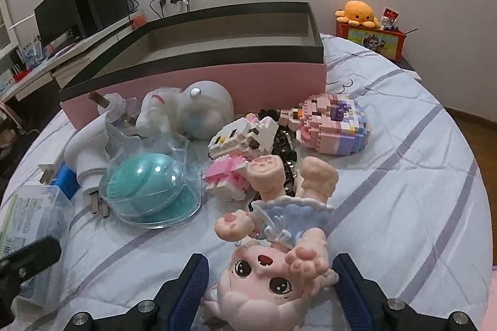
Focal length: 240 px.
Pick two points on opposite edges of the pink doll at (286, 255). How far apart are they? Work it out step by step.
Real size ≈ 5.4 cm
Edges: (219, 219), (335, 282)
Size in pixels = sqrt((335 - 219)^2 + (282 - 219)^2) = 132 px
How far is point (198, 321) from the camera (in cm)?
10.2
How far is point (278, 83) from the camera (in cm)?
16.7
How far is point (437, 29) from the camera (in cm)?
84.8
